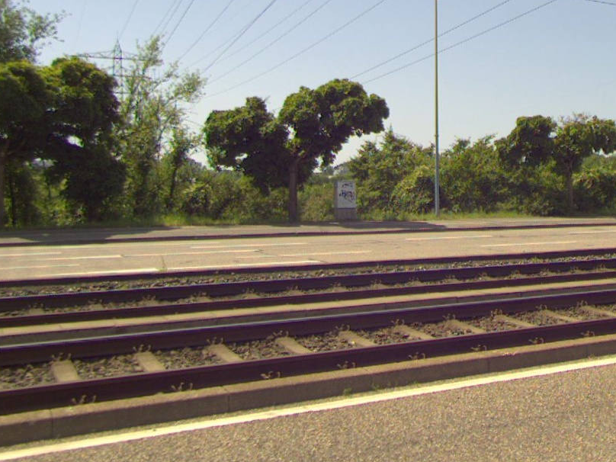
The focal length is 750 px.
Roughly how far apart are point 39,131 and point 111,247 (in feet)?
28.6

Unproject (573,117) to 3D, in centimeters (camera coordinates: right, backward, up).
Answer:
(1121, -3035, 459)

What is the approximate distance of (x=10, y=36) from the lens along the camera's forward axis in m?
26.2

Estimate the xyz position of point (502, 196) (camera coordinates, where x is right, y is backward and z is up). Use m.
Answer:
(8.29, -31.06, 1.40)

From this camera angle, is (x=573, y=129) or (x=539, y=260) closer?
(x=539, y=260)

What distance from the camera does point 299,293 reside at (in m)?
9.44

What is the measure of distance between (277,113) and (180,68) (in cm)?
396

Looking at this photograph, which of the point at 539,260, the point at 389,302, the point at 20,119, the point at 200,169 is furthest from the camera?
the point at 200,169

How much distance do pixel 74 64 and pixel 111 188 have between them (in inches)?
152

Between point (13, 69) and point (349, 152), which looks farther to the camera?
point (349, 152)

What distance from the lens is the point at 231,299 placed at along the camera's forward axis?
9026mm

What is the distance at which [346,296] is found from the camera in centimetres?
867

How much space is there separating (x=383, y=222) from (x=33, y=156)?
13.6 m

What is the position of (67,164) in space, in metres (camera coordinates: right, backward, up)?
(-7.32, -24.27, 2.03)

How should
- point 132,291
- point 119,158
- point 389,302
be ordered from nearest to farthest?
1. point 389,302
2. point 132,291
3. point 119,158

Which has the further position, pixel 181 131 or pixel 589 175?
pixel 589 175

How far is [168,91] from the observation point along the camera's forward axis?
2756cm

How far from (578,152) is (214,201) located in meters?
15.9

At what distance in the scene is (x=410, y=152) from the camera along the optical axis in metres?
35.3

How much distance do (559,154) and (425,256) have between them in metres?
21.3

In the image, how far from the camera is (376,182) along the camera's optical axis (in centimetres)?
3359

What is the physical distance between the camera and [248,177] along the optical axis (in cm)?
2783

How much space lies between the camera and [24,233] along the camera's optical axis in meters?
20.2
